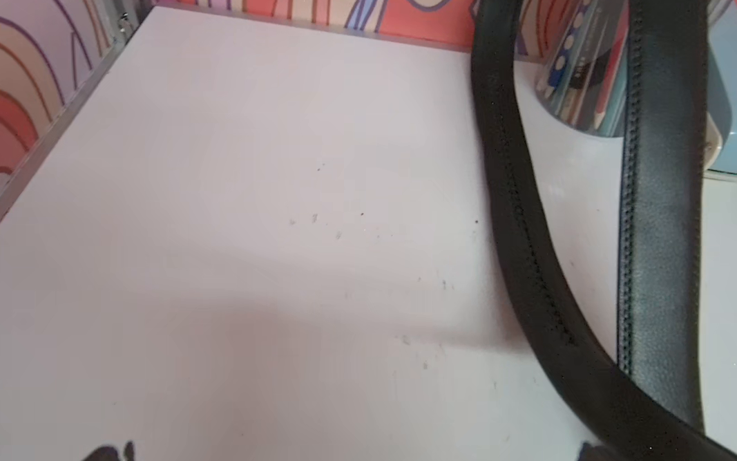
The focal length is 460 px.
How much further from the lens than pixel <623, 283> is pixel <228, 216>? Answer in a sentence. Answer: Pixel <228, 216> is 0.062 m farther back.
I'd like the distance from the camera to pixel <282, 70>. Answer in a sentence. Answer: The camera is 0.351 m from pixel <282, 70>.
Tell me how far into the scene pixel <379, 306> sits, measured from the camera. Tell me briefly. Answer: Depth: 0.246 m.
